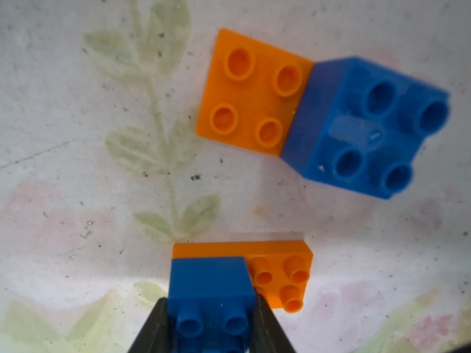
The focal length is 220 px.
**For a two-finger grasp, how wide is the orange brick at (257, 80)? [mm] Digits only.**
31

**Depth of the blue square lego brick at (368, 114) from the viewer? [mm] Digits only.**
56

